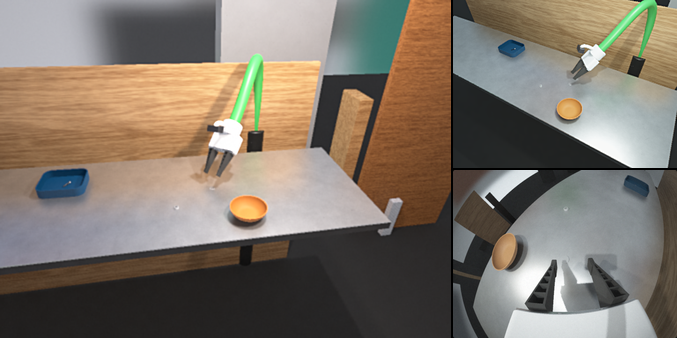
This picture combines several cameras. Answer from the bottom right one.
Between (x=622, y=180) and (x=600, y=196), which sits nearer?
(x=600, y=196)

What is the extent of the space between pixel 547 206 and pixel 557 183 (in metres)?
2.52

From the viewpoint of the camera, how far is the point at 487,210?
101.9 cm

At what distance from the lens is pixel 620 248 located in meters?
0.18

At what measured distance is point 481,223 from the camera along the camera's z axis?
1035 mm

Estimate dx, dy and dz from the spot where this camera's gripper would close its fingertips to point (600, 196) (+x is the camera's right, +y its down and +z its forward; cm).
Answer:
(11.5, -22.2, 9.6)

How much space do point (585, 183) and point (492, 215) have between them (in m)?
1.83

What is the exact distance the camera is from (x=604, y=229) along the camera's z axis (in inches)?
7.94

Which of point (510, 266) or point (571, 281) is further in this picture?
point (510, 266)

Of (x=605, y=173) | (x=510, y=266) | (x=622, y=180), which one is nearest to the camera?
(x=510, y=266)

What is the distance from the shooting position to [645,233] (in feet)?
0.56

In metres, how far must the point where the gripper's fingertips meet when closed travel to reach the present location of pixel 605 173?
0.58

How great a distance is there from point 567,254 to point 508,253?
0.19 m

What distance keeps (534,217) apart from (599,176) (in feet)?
1.38

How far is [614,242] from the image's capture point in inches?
7.30

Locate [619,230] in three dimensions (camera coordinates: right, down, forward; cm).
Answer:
(14.5, -6.3, 19.2)

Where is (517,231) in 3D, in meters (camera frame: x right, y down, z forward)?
(-0.171, -0.082, 0.270)

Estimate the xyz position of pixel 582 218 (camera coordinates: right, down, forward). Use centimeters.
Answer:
(4.9, -9.9, 22.6)

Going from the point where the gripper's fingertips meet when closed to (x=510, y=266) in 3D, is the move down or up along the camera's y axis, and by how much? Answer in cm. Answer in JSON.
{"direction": "down", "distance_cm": 2.4}

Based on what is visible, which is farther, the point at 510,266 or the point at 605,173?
the point at 605,173

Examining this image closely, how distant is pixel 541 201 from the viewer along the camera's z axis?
0.982 ft

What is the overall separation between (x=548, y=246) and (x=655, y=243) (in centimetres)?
31.5

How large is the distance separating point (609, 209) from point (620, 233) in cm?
9.2

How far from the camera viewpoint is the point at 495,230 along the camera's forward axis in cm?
141.3

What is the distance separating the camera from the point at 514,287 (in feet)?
0.66

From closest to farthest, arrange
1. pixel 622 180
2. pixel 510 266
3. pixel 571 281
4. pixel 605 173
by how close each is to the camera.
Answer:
pixel 571 281 < pixel 510 266 < pixel 622 180 < pixel 605 173
